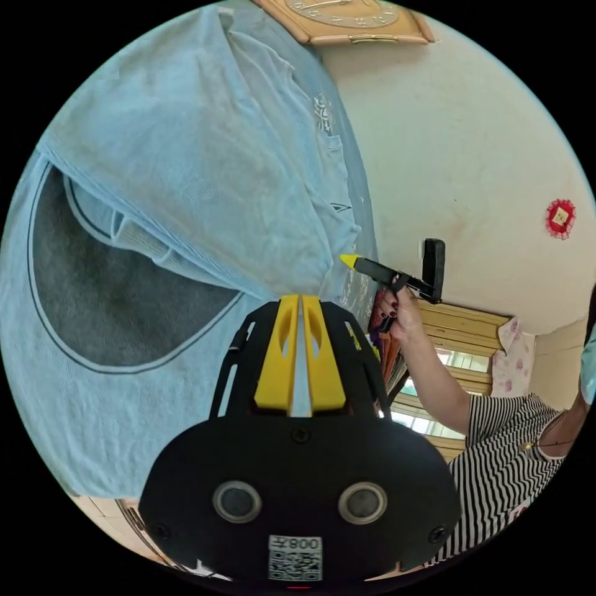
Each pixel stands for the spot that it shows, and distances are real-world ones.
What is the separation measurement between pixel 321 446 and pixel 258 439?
0.02 meters

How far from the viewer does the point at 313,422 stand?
51 millimetres

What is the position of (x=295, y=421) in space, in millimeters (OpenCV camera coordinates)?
(-2, 40, 51)

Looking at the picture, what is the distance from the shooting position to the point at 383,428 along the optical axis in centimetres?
4.7

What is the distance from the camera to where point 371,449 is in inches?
1.62

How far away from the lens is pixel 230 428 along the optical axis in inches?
1.87

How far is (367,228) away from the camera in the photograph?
0.64m

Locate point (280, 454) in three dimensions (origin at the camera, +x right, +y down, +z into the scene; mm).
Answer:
(-6, 47, 42)

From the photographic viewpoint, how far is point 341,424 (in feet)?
0.16

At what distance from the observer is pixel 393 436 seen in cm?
4.3

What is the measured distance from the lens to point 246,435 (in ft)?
0.15

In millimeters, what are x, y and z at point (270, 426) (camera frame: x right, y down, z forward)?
(-10, 41, 49)

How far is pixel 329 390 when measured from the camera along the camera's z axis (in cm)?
6.6
